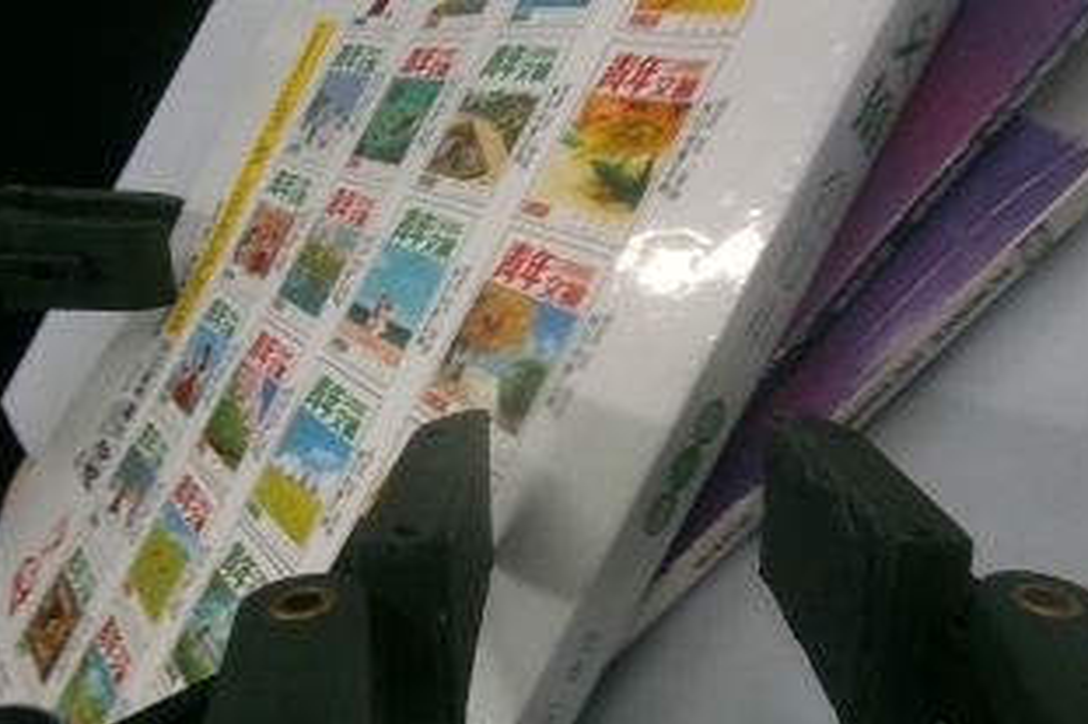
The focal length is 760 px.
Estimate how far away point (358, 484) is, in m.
0.137
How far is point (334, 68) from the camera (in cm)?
19.3
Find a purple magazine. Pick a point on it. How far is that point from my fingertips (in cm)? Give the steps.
Where the fingertips would meet: at (622, 465), depth ≈ 11.2 cm
Purple magazine: at (1040, 180), depth ≈ 10.4 cm
Ahead = object depth - fingertip depth = 10.4 - 11.2 = -0.8 cm
Right of the fingertips ≈ 5.7 cm
Down from the fingertips ≈ -4.0 cm
Straight-line distance = √(ahead² + right² + down²) = √((-0.8)² + 5.7² + (-4.0)²) = 7.0 cm
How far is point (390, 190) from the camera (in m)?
0.161
